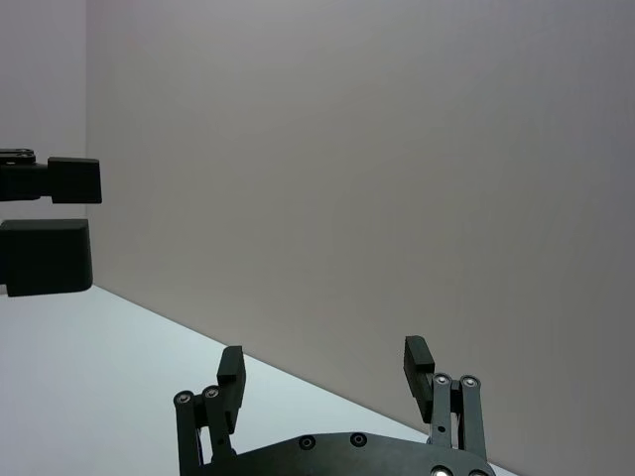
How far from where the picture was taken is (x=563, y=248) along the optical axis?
13.25 inches

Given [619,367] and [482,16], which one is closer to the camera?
[619,367]

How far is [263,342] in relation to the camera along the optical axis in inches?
21.40

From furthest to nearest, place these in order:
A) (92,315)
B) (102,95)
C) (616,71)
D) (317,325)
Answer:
(102,95), (92,315), (317,325), (616,71)

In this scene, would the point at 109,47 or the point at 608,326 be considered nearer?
the point at 608,326

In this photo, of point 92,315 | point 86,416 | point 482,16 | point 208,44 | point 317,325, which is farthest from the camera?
point 92,315

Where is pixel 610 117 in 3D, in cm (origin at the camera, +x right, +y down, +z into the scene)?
(23.8, -9.7, 31.1)

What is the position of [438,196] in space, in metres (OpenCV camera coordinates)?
(0.124, -0.042, 0.393)

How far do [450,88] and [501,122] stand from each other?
0.06m

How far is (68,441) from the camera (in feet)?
1.19

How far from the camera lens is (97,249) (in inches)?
30.39

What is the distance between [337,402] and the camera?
0.47 m

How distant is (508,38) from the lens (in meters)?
0.34

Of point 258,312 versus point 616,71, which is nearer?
point 616,71

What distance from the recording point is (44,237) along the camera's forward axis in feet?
0.32

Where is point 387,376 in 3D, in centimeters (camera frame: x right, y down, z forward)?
(8.3, 15.7, 44.3)

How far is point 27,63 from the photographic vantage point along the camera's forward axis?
57.2 centimetres

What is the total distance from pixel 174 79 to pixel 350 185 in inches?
13.35

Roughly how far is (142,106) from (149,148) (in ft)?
0.23

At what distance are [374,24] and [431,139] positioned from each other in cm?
14.0

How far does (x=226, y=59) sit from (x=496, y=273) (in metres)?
0.43

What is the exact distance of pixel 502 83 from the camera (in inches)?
13.84

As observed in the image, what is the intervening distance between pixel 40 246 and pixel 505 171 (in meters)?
0.36
